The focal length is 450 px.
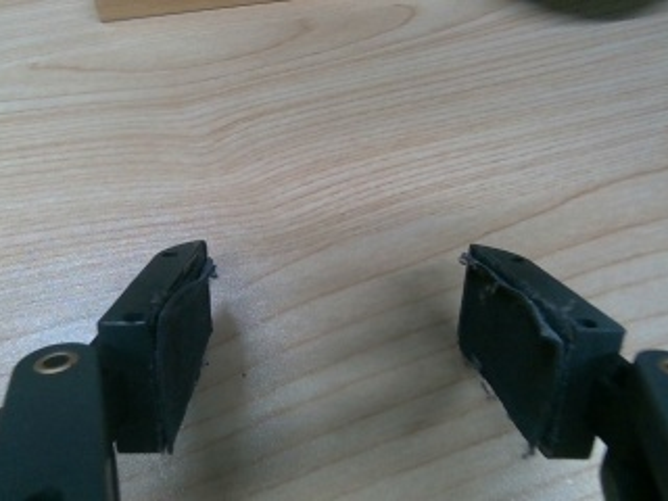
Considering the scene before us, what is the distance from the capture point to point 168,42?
157 millimetres

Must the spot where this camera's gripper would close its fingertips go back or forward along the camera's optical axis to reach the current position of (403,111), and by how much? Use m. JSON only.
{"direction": "forward", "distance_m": 0.038}

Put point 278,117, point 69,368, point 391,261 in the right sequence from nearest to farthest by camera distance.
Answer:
point 69,368 < point 391,261 < point 278,117

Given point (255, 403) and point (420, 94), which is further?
point (420, 94)

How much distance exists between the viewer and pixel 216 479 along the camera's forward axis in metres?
0.094

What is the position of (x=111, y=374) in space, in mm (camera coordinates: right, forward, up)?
(-34, 66, -19)

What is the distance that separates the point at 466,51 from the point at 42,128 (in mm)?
148

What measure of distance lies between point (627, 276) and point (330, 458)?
3.65 inches

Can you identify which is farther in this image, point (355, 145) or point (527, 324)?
point (355, 145)

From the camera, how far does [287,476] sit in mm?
96

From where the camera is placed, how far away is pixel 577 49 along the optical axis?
0.577ft

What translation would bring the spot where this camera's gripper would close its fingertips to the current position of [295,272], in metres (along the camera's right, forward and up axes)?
(-0.009, 0.005, 0.002)

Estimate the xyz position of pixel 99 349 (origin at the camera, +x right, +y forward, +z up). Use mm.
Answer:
(-36, 65, -15)

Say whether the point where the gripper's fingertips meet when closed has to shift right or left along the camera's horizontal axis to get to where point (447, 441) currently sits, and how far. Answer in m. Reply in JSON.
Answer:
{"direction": "right", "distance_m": 0.026}

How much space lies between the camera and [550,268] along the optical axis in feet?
0.419

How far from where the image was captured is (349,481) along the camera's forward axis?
97 millimetres

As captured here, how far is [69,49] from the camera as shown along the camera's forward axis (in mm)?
151

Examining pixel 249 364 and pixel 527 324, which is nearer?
pixel 527 324

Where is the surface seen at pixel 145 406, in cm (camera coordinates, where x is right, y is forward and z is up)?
(-2.9, 6.7, -2.4)

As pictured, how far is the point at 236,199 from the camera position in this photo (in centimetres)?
12.8

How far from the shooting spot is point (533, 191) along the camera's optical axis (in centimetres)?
14.0

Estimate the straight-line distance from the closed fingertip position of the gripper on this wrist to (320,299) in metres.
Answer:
0.006

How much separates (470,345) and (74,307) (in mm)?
97

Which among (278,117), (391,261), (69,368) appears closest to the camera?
(69,368)

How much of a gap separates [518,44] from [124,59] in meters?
0.143

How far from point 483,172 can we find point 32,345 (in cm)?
13.2

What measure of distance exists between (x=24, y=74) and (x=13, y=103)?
14 mm
